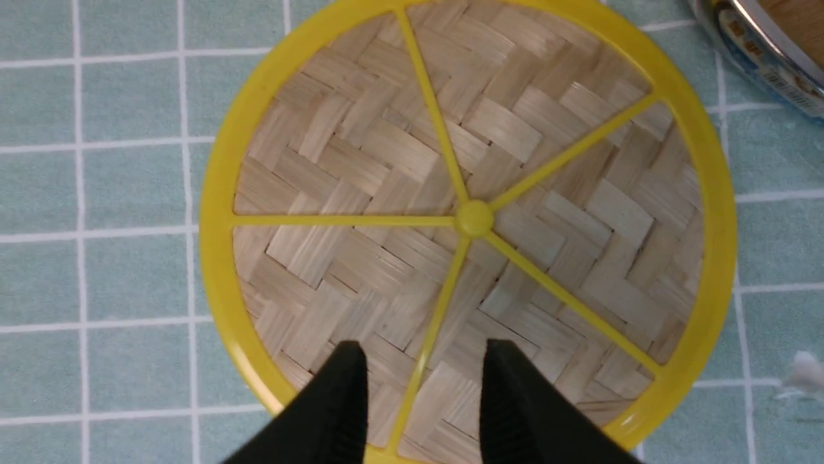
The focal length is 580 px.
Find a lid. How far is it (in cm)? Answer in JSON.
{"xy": [527, 129], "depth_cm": 22.4}
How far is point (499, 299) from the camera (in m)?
0.217
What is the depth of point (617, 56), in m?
0.237
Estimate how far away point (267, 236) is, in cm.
22.9
